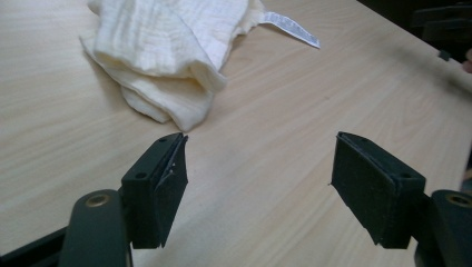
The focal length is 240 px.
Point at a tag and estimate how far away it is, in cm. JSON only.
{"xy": [274, 19], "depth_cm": 33.2}
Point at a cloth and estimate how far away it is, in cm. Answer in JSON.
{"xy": [158, 45], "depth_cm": 18.8}
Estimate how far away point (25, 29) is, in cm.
20.6
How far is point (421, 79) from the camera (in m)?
0.368
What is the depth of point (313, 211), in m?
0.174
